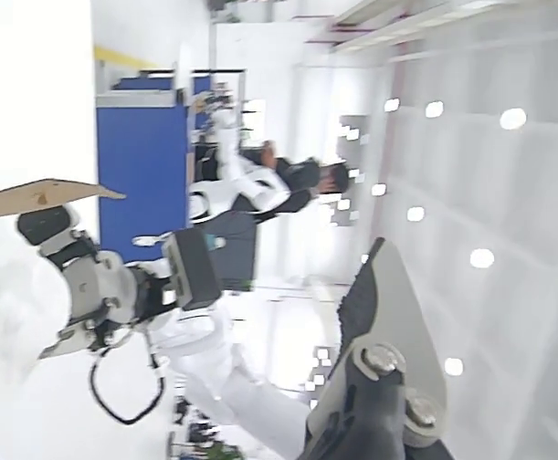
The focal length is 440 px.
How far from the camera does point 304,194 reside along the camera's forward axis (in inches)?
114.22

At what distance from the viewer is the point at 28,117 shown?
46.7 centimetres

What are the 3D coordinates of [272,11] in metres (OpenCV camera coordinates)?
(-0.074, -3.546, 7.256)

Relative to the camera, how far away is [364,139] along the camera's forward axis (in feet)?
25.750

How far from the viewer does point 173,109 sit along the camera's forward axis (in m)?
1.237

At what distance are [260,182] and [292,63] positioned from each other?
535.9 cm

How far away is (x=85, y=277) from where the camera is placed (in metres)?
0.372

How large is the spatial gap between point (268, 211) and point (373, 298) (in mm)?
2727

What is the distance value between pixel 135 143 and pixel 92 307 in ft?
3.193

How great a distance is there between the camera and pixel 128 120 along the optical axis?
1.222 metres

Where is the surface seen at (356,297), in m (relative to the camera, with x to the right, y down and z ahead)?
(0.018, 0.016, 0.116)

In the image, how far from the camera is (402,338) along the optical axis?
0.104 meters

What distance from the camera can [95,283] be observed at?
36.8 centimetres

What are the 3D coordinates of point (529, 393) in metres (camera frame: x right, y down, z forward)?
(2.641, 1.763, 5.527)

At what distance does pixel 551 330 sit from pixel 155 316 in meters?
5.807

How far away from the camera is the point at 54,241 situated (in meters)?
0.360

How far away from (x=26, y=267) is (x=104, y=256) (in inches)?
6.53
